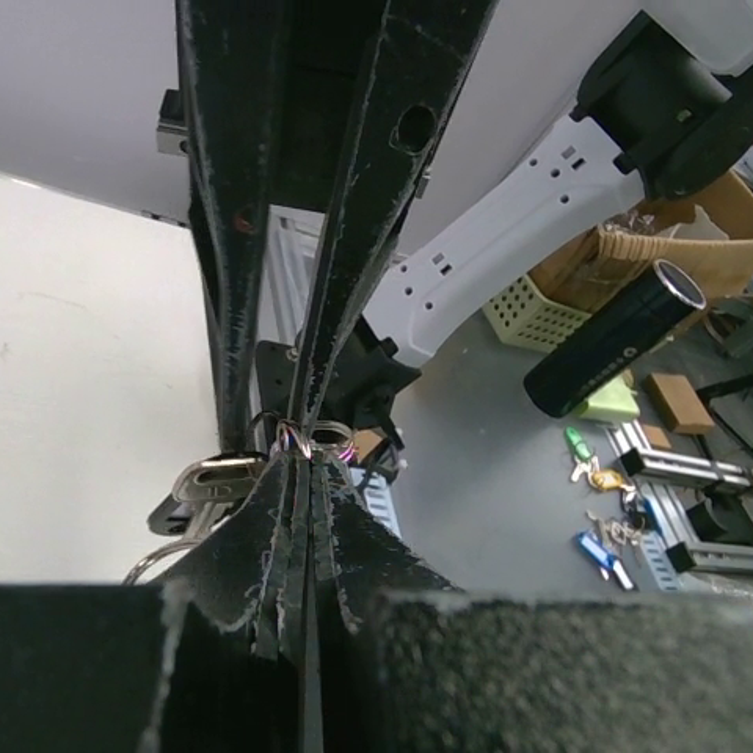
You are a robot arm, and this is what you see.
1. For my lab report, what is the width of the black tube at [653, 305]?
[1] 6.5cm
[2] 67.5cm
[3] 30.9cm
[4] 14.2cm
1
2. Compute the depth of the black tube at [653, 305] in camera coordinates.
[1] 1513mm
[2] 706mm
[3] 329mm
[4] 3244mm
2
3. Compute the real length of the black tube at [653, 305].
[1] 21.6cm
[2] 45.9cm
1
